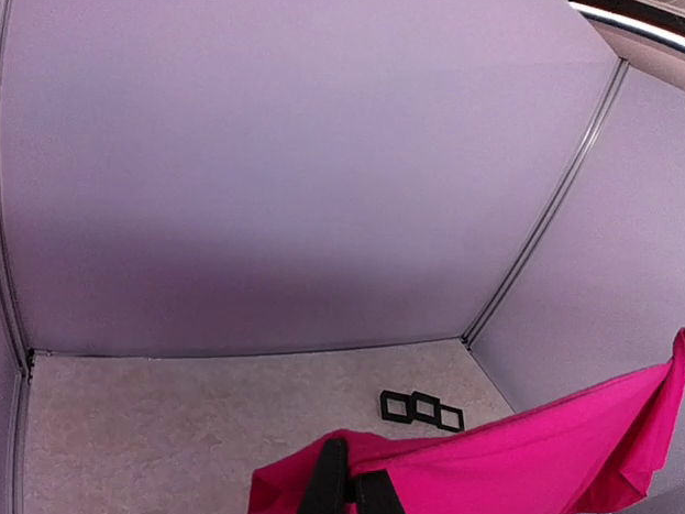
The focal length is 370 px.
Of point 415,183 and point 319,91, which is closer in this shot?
point 319,91

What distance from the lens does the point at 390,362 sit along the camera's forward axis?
3.084 feet

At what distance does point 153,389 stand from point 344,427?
38.5 cm

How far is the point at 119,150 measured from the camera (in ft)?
1.516

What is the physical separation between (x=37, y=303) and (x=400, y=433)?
761 mm

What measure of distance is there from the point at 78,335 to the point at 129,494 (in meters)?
0.317

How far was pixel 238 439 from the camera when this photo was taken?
0.622 m

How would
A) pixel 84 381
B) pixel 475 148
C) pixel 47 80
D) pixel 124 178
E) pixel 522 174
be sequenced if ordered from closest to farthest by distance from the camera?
pixel 47 80 → pixel 124 178 → pixel 84 381 → pixel 475 148 → pixel 522 174

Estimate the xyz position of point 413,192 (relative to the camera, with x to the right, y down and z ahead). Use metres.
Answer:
(0.138, -0.125, 0.726)

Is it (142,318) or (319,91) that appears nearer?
(319,91)

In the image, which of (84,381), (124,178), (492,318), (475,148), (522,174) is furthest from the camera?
(492,318)

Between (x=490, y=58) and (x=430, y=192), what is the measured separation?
0.289 metres

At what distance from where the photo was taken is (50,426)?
47.6cm

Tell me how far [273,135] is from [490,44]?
425mm

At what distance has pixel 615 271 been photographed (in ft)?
2.537

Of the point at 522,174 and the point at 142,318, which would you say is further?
the point at 522,174

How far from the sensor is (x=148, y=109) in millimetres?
449

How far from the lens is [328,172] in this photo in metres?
0.628

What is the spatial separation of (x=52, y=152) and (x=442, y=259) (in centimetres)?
80.7

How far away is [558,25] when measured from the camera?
0.607 meters

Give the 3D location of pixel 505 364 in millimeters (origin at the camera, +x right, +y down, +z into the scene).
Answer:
(485, 322, 1048)

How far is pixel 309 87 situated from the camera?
0.525m

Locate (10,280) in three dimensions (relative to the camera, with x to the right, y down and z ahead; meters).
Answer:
(-0.557, 0.040, 0.476)
